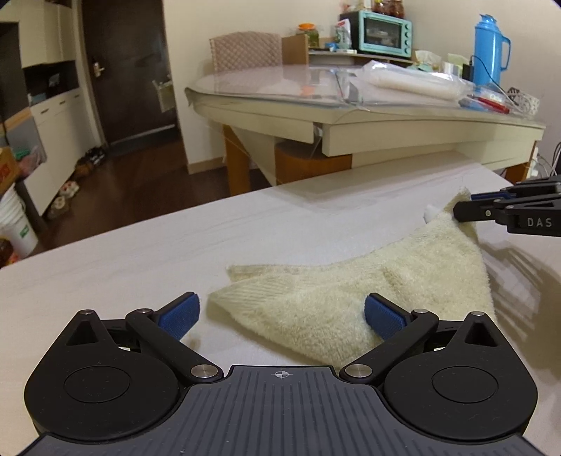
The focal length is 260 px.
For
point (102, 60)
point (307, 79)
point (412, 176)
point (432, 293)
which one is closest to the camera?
point (432, 293)

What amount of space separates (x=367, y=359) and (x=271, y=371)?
0.028 m

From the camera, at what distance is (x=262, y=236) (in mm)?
237

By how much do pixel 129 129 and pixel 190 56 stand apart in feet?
5.928

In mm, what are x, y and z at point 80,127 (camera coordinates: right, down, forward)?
(-2117, -1098, 2014)

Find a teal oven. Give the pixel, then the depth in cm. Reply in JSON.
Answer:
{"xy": [382, 33], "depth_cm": 123.5}

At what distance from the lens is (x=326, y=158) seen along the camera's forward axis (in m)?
0.312

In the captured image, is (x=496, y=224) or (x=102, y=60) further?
(x=102, y=60)

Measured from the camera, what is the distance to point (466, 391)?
4.1 centimetres

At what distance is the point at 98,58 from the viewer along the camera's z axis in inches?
76.42

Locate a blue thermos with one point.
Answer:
[489, 48]

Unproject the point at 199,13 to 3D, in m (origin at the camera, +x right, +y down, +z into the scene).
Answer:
(-0.485, -1.301, 1.109)

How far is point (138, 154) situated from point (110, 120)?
838mm

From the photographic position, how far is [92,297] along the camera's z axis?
0.594ft

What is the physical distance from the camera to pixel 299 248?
0.221 meters

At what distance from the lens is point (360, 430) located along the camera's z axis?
0.125ft

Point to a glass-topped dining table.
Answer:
(350, 105)

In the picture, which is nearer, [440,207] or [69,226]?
[440,207]

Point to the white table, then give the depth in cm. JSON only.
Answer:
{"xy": [140, 259], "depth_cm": 21.9}

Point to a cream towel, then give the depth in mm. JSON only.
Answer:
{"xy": [368, 280], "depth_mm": 169}

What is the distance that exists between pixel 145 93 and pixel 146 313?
124.20 inches

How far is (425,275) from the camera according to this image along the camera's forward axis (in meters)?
0.169
